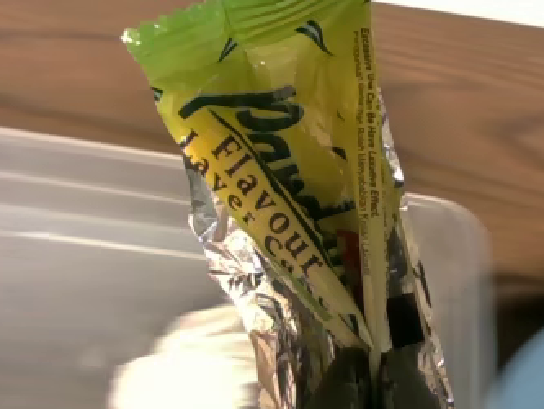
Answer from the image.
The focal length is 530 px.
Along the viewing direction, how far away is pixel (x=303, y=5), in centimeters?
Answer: It's roughly 8.2 cm from the lens.
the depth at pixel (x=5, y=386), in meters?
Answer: 0.273 m.
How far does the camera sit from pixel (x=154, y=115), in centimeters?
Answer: Roughly 33.8 cm.
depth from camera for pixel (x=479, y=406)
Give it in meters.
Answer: 0.264 m, roughly.
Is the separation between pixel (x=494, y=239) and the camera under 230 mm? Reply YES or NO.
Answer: NO.
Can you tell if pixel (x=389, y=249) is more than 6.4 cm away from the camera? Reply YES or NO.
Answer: YES.
